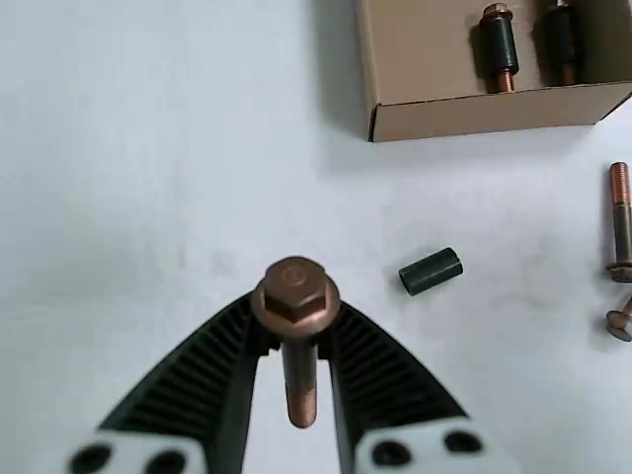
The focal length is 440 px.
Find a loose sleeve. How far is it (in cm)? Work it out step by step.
Pixel: (431, 273)
Endpoints: (403, 284), (459, 258)
Apparent span = √((459 - 403)² + (284 - 258)²) = 62 px
True span ≈ 3.7 cm
Distance = focal length × true span / apparent span = 440 × 3.7 / 62 = 26.3 cm
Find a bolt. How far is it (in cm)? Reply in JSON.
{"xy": [295, 326], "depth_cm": 11.1}
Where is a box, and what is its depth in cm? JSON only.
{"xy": [493, 112], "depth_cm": 26.4}
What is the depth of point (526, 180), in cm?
28.5
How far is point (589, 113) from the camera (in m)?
0.272
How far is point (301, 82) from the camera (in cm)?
31.4
